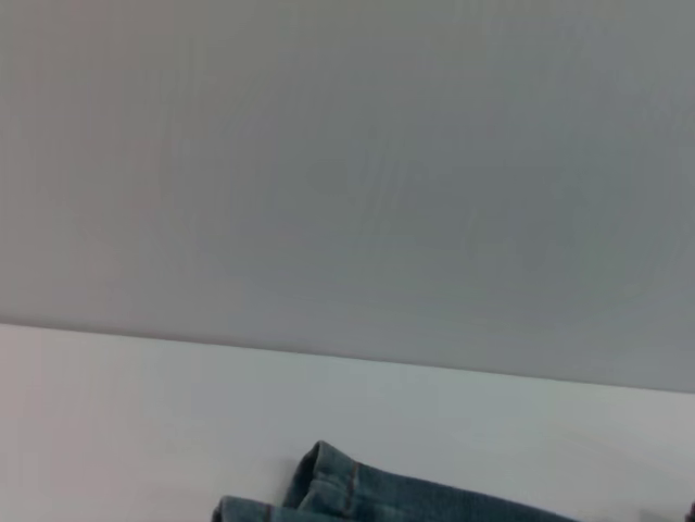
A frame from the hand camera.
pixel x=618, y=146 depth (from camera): 12 inches
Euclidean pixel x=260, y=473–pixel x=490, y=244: 6 inches
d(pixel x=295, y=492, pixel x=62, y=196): 6 inches
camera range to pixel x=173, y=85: 11 inches
